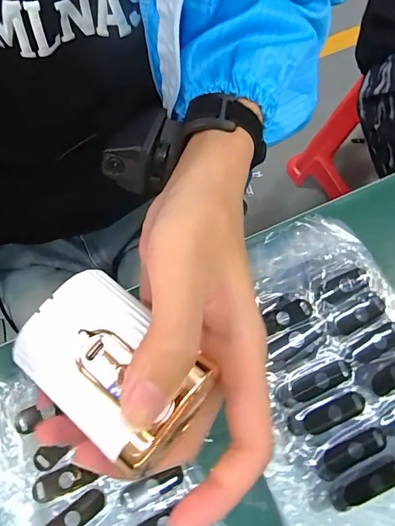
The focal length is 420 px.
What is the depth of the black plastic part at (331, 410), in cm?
25.6
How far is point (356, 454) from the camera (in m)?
0.25
